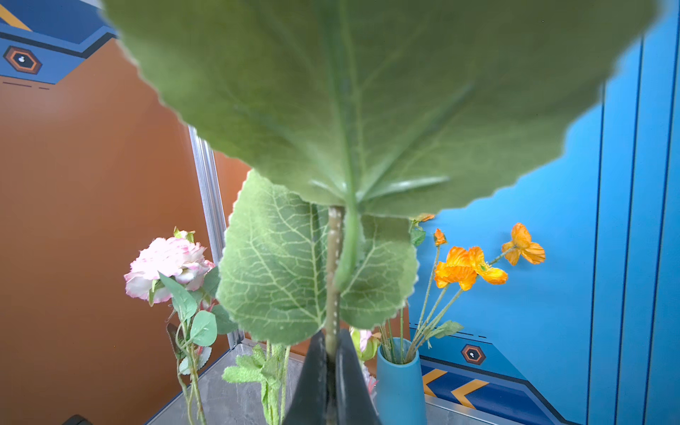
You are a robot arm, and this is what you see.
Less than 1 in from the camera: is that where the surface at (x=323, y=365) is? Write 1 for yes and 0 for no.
0
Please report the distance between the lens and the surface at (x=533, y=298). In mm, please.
about 465 mm
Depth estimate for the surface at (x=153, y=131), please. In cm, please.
about 66.5 cm
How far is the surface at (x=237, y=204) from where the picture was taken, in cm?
about 8.5 cm
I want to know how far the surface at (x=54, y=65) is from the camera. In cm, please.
about 50.0 cm
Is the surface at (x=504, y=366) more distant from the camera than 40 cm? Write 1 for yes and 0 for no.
1
